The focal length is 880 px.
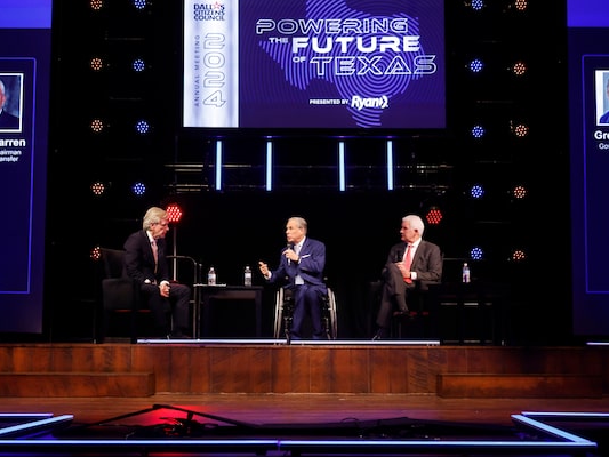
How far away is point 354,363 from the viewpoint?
546 cm

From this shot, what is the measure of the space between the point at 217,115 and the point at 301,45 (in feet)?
3.08

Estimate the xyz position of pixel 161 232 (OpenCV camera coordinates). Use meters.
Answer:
(-1.16, 0.03, 7.18)

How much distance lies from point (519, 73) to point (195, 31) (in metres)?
2.83

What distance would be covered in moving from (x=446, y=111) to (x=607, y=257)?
5.91 ft

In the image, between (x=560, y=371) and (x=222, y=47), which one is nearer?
(x=560, y=371)

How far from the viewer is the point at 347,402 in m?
4.98

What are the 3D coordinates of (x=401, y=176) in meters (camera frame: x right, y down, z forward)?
(0.87, -0.46, 7.87)

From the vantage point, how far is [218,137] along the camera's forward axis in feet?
25.1

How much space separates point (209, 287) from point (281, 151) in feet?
4.77

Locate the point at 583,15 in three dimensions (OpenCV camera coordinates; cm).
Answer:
(236, -181, 746)

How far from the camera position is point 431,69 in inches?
297

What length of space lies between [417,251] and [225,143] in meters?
1.94

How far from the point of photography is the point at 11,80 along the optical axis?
24.0 ft

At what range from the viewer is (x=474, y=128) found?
777cm

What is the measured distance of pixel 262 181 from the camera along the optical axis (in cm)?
773

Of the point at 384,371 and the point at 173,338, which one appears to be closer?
the point at 384,371

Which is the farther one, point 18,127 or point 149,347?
point 18,127

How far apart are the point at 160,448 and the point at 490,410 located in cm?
219

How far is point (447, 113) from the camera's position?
7524 mm

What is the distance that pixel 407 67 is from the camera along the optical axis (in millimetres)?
7547
